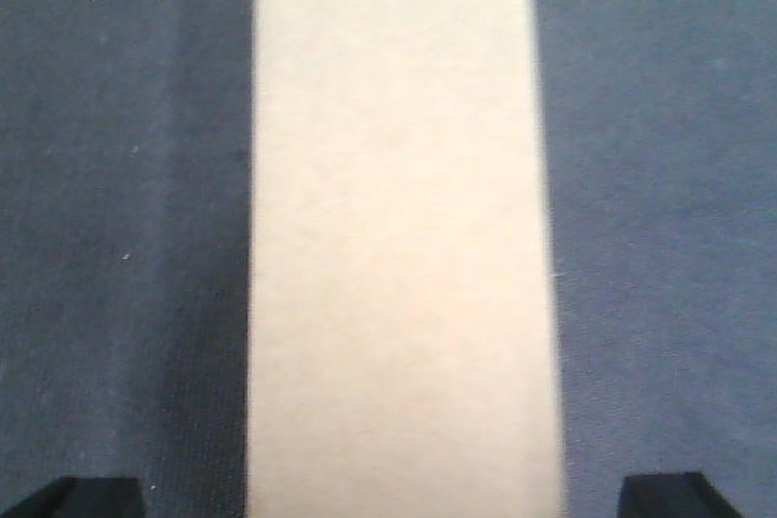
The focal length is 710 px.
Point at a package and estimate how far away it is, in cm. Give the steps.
Position in the image: (401, 349)
Endpoints: (249, 347), (554, 347)
Size in the image = 554 - 249 = 305 px
Real size ≈ 5.3 cm
Depth = focal length × real size / size in the image = 710 × 5.3 / 305 = 12.3 cm
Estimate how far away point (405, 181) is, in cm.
12.9
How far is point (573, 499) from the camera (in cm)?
26.8
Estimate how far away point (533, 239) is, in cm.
12.8
